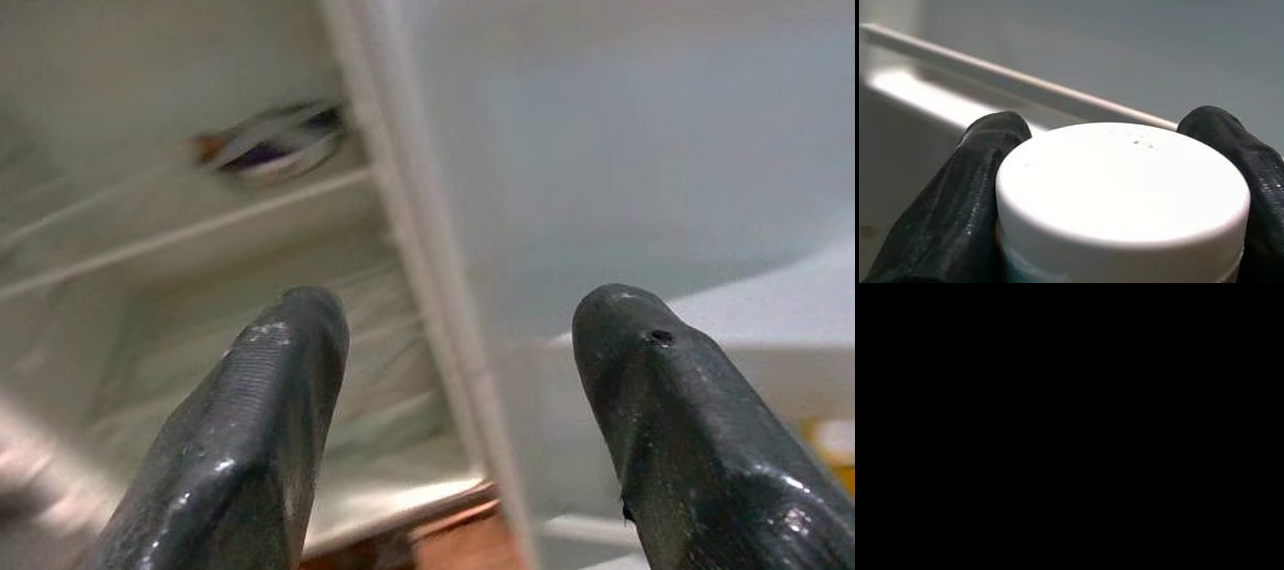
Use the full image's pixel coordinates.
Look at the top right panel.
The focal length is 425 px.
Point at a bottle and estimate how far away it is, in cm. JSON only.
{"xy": [1123, 224], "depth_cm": 5.6}
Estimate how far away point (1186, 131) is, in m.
0.10
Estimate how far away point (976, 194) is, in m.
0.06
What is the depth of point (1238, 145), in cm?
7.7
